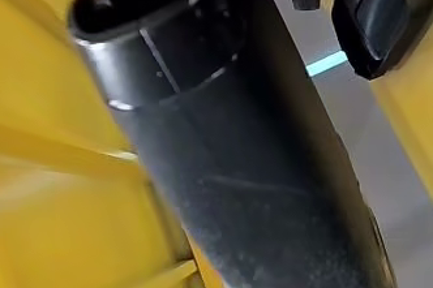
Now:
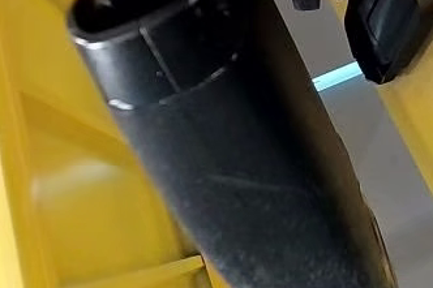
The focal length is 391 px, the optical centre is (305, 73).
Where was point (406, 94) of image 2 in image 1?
[398, 91]
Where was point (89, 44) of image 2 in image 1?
on the gripper
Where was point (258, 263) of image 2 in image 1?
on the gripper
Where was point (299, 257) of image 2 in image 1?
on the gripper
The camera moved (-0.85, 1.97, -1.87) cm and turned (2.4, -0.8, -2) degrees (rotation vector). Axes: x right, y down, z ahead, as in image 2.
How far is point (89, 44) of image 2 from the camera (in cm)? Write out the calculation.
Match in image 1: it moves with the camera, so can't triangulate
Depth ≈ 5.3 cm
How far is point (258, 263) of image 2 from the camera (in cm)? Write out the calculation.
Match in image 1: it moves with the camera, so can't triangulate
Depth ≈ 6.9 cm
